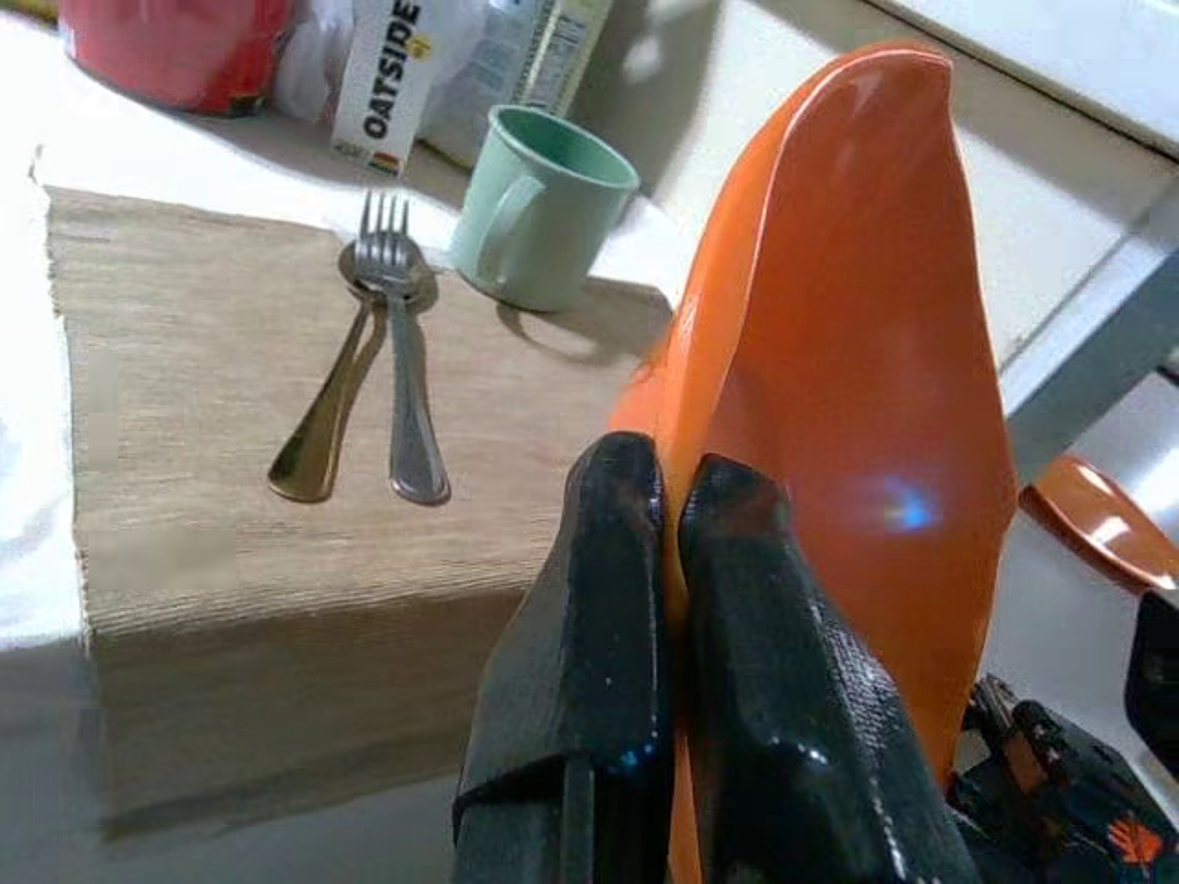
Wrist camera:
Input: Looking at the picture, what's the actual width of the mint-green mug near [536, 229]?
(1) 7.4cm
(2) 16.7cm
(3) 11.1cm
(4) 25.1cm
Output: 1
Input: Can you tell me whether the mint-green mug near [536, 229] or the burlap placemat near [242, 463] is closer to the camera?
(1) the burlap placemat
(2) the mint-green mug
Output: 1
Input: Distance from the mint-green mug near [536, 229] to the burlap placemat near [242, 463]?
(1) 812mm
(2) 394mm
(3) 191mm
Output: 3
